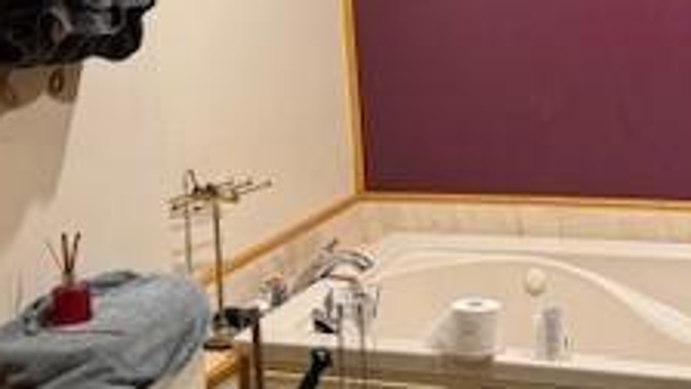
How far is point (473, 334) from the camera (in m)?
3.041
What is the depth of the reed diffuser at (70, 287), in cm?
239.3
